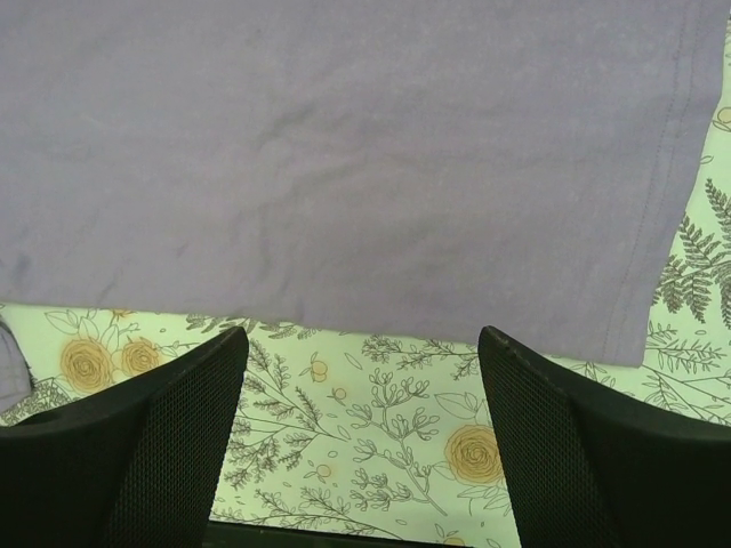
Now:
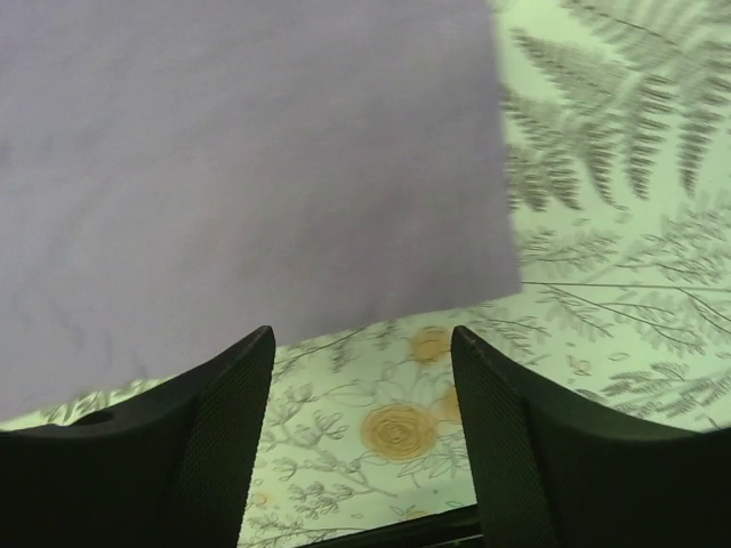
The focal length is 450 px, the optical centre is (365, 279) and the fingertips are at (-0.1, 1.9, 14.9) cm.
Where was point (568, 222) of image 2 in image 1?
[690, 328]
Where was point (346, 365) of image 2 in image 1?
[466, 377]
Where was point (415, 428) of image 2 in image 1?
[494, 456]
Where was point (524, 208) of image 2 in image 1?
[661, 305]
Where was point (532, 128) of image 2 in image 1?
[693, 250]
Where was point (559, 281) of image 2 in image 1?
[665, 373]
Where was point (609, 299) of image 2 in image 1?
[700, 404]
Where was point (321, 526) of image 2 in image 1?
[363, 520]
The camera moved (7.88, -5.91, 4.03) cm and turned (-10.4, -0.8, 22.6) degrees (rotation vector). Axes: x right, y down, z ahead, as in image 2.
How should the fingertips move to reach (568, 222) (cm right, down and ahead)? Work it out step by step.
In image 1: (690, 328)
Lens distortion: small
Corrected for the turn = (690, 328) rotated by (10.4, 0.8, -22.6) degrees = (685, 114)
Shift in x = 685 - 568 = 117 px
Pixels from centre = 685 - 365 = 320 px
Depth = (focal length · move right - pixels from centre · move ahead) / shift = (450 · 7.88 - 320 · 4.03) / 117 = (3546 - 1289.6) / 117 = 2256.4 / 117 = 19.3 cm
Right of the camera = (x - centre x) · depth / focal length = (568 - 365) · 19.3 / 450 = 8.7 cm
Down from the camera = (y - centre y) · depth / focal length = (222 - 279) · 19.3 / 450 = -2.4 cm
Offset = (right, down, depth) - fingertips = (8.7, -2.4, 19.3) - (-0.1, 1.9, 14.9) = (8.8, -4.3, 4.4) cm
Would closing now pinch that exact spot? no
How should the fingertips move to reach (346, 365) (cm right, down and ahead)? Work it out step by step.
In image 1: (466, 377)
Lens distortion: small
Corrected for the turn = (466, 377) rotated by (10.4, 0.8, -22.6) degrees = (485, 249)
Shift in x = 485 - 346 = 139 px
Pixels from centre = 485 - 365 = 120 px
Depth = (focal length · move right - pixels from centre · move ahead) / shift = (450 · 7.88 - 120 · 4.03) / 139 = (3546 - 483.6) / 139 = 3062.4 / 139 = 22.0 cm
Right of the camera = (x - centre x) · depth / focal length = (346 - 365) · 22.0 / 450 = -0.9 cm
Down from the camera = (y - centre y) · depth / focal length = (365 - 279) · 22.0 / 450 = 4.2 cm
Offset = (right, down, depth) - fingertips = (-0.9, 4.2, 22.0) - (-0.1, 1.9, 14.9) = (-0.8, 2.3, 7.1) cm
Would closing now pinch that exact spot? no
